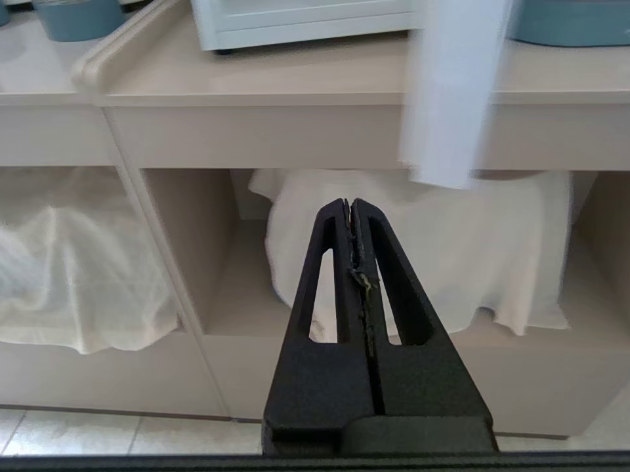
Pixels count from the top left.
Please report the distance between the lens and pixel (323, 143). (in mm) Pixel (323, 143) sits about 513 millimeters away.
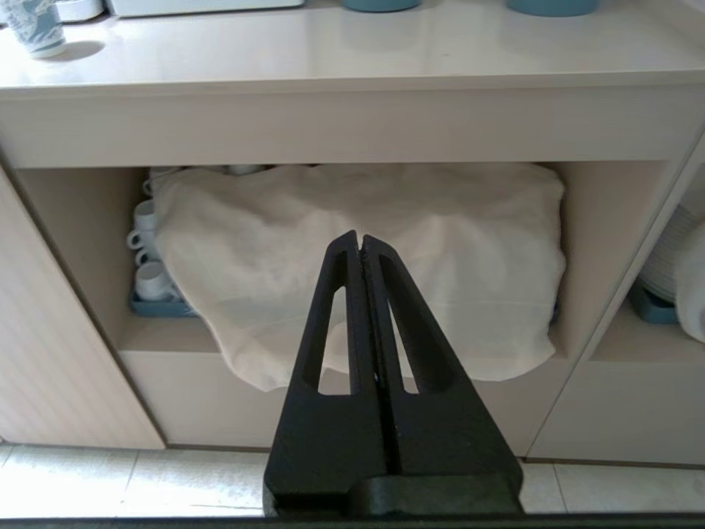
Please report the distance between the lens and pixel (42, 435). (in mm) Pixel (42, 435) sits about 1097 millimeters away.
